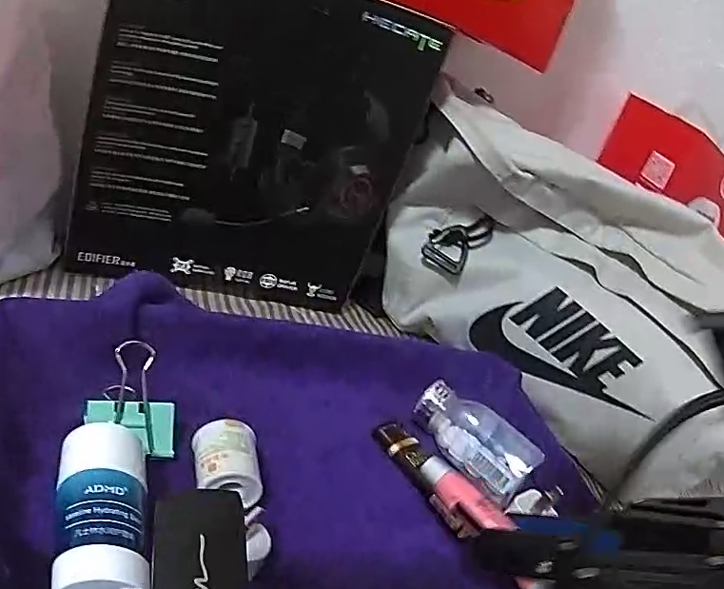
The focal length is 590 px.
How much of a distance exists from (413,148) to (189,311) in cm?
21.6

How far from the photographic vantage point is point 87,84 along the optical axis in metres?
0.324

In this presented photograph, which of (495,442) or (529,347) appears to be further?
(529,347)

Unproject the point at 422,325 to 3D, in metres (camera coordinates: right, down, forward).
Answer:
(0.047, 0.023, 0.450)

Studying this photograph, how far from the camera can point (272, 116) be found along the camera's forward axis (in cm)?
35.6

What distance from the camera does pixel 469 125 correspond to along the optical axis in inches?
15.26

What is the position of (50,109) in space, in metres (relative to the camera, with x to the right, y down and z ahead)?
(-0.182, -0.128, 0.321)

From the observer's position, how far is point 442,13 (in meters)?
0.348

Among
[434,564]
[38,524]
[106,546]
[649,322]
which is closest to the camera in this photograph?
[106,546]

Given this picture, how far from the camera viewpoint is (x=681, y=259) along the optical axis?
1.345ft

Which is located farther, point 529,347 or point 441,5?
point 529,347

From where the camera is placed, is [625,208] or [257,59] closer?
[257,59]

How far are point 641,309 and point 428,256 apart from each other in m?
0.160

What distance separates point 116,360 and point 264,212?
0.153 m

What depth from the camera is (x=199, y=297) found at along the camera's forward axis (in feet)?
1.309

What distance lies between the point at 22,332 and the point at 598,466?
15.51 inches

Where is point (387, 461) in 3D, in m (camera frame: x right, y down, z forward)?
(0.016, 0.091, 0.317)

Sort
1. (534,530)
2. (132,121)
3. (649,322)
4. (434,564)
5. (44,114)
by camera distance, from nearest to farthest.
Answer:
(534,530) → (434,564) → (44,114) → (132,121) → (649,322)

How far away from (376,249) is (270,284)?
0.310 ft

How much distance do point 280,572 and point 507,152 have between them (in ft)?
0.973

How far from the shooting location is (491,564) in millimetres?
223

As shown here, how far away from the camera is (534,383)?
408mm

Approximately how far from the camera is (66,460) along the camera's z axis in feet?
0.640
